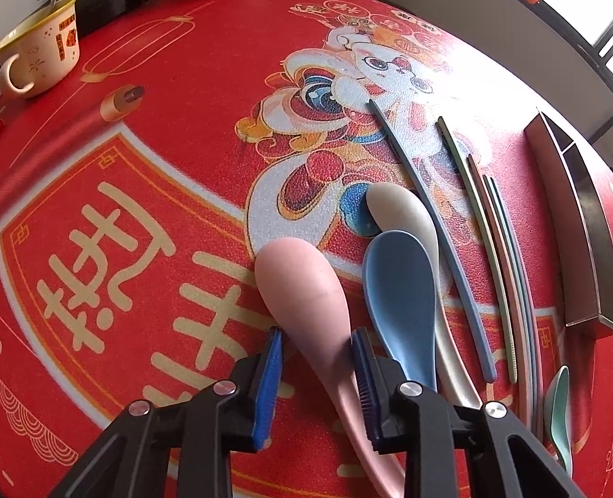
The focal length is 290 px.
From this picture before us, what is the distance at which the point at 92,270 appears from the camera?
0.123 metres

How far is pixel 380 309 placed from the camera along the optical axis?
0.133 meters

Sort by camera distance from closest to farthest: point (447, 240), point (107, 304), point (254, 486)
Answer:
point (254, 486), point (107, 304), point (447, 240)

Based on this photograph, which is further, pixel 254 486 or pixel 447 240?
pixel 447 240

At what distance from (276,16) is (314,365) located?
0.373m

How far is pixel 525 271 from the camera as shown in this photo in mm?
170

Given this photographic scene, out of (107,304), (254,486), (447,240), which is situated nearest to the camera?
(254,486)

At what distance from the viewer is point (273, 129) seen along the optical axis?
0.182 metres

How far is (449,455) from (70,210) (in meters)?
0.208

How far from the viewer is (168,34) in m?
0.224

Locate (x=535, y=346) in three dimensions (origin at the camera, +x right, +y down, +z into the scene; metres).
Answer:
(0.160, 0.066, 0.146)

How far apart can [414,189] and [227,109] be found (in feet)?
0.463

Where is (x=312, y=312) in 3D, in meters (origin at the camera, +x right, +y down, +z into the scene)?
(0.002, 0.024, 0.110)

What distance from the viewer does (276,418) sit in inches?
4.47

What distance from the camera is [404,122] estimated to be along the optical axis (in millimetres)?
214

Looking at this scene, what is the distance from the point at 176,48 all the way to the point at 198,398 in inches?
11.65

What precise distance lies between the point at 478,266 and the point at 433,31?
461mm

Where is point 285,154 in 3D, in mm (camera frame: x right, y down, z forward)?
(-13, -59, 174)

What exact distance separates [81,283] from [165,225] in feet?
0.192

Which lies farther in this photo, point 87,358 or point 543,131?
point 543,131

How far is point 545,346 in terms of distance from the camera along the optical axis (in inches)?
6.08

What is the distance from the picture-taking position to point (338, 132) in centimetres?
19.1
